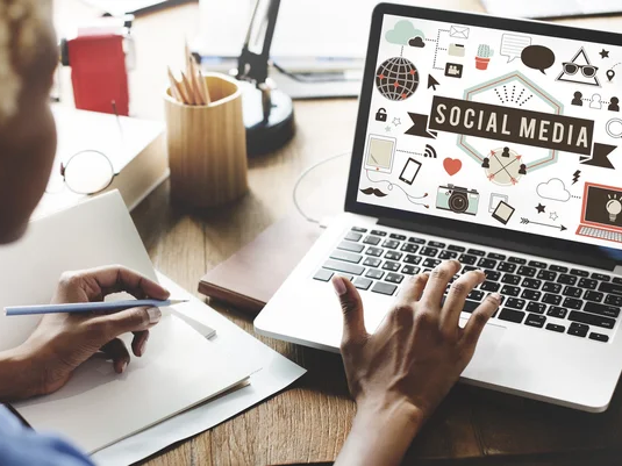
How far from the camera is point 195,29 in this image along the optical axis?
165cm

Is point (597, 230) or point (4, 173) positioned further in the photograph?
point (597, 230)

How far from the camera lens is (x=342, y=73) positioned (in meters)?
1.52

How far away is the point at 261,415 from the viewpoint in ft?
2.62

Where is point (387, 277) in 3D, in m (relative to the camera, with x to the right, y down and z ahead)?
(0.09, 0.05, 0.95)

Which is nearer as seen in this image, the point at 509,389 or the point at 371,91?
the point at 509,389

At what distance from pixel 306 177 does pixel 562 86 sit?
43 centimetres

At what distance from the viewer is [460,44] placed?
3.20 ft

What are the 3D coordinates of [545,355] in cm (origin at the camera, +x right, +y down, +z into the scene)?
(25, 13, 83)

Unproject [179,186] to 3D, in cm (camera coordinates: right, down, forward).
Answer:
(-19, -7, 115)

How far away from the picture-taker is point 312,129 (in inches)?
54.1

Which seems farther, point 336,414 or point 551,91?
point 551,91

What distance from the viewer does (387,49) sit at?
100cm

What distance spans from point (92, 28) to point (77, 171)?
0.31 meters

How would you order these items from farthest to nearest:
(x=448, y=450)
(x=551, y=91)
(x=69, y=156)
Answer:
(x=69, y=156) > (x=551, y=91) > (x=448, y=450)

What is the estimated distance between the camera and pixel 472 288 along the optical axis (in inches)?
33.9

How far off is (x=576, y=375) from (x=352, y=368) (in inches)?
8.9

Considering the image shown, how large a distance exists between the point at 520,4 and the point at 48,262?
1187 millimetres

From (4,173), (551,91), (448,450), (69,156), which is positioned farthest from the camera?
(69,156)

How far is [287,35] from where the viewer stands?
153cm

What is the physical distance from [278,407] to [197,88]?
1.64 feet

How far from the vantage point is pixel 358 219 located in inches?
41.5

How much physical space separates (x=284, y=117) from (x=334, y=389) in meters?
0.61
